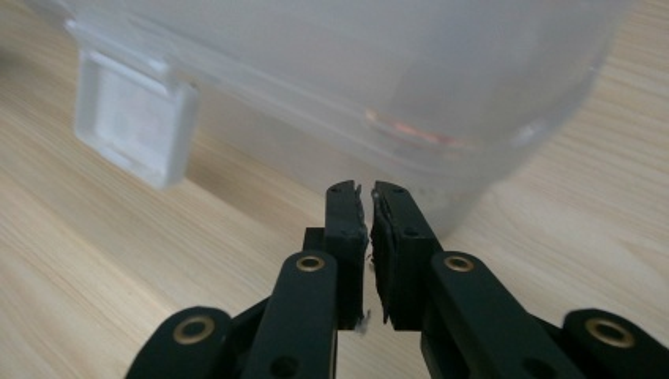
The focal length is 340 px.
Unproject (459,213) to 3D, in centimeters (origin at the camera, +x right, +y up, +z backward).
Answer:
(7.1, -1.4, -19.4)

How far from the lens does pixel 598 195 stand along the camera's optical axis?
189 millimetres

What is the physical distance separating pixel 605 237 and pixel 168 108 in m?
0.224

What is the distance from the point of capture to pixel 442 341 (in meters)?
0.072

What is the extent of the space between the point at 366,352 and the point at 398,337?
1.8cm

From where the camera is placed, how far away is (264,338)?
53mm

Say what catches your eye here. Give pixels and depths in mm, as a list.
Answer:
- latch (134,119): 158 mm

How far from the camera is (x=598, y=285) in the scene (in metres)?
0.171

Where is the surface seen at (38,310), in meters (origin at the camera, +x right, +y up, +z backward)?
(-0.175, -0.072, -0.202)

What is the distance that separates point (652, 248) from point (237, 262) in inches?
8.70

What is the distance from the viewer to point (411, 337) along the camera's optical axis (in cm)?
17.3

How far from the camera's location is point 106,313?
19.7cm

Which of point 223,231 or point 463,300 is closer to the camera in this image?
point 463,300

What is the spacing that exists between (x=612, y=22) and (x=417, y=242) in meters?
0.259

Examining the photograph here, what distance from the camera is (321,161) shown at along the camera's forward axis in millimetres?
218

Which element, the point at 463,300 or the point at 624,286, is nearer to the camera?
the point at 463,300

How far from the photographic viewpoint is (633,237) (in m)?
0.178

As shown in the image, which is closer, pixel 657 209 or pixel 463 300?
pixel 463 300
